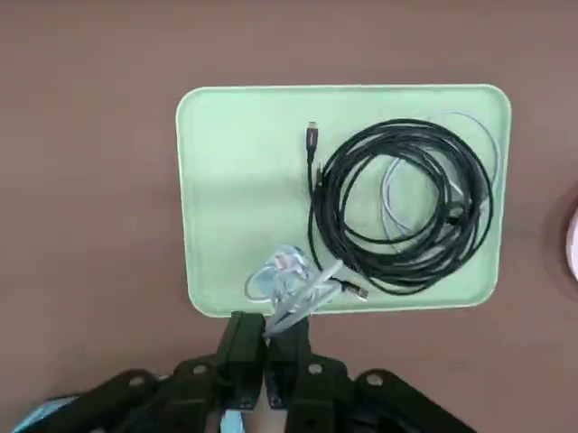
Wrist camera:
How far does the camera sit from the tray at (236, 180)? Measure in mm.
404 mm
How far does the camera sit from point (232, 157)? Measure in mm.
399 mm
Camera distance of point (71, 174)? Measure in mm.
394 mm
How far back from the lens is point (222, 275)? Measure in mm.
422 mm
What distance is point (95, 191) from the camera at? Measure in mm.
399 mm
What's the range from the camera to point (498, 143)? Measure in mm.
411 mm
